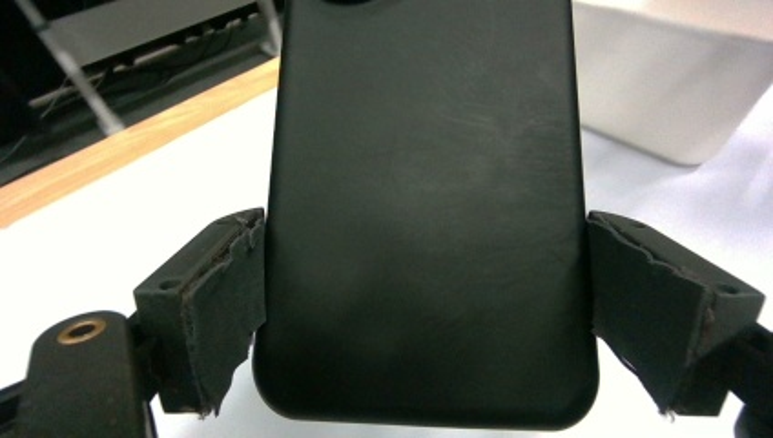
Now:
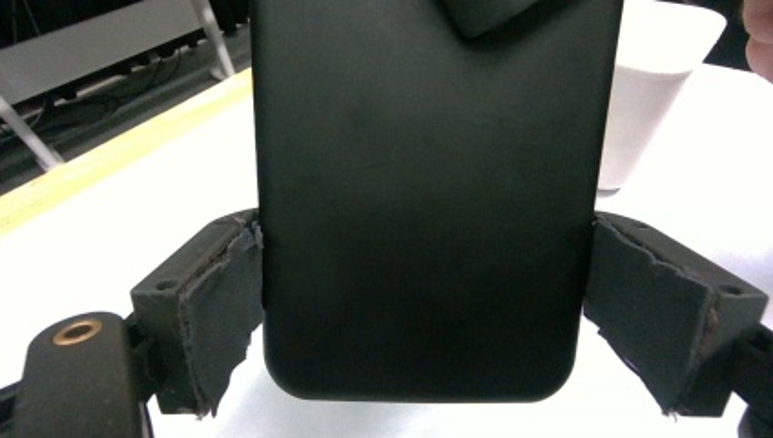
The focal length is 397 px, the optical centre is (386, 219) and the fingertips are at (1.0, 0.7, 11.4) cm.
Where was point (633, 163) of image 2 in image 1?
[725, 136]
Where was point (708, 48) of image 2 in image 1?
out of view
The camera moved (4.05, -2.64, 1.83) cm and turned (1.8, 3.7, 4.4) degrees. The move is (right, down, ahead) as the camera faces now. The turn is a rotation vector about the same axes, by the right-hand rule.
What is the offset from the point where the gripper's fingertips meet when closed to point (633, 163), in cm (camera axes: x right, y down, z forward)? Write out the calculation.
In image 1: (725, 136)
Lens distortion: small
With the camera's turn undone = (725, 136) rotated by (-1.8, -3.7, -4.4) degrees = (675, 129)
Shift in x = 675 - 633 = 42 px
Pixels from centre = 675 - 386 = 289 px
Depth = (focal length * move right - pixels from centre * move ahead) / shift = (397 * 4.05 - 289 * 1.83) / 42 = (1607.85 - 528.87) / 42 = 1078.98 / 42 = 25.7 cm
Right of the camera = (x - centre x) * depth / focal length = (633 - 386) * 25.7 / 397 = 16.0 cm
Down from the camera = (y - centre y) * depth / focal length = (163 - 219) * 25.7 / 397 = -3.6 cm
From the fingertips = (right, down, depth) - fingertips = (16.0, -3.6, 25.7) - (1.0, 0.7, 11.4) = (15.0, -4.3, 14.3) cm
Between the fingers? no
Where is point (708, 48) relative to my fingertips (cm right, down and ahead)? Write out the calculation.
In image 1: out of view, so can't triangulate
Depth by eye ≈ 22.0 cm
Right of the camera ≈ 18.0 cm
Down from the camera ≈ -9.6 cm
From the fingertips = (right, down, depth) - fingertips = (18.0, -9.6, 22.0) - (1.0, 0.7, 11.4) = (17.0, -10.3, 10.6) cm
Between the fingers? no
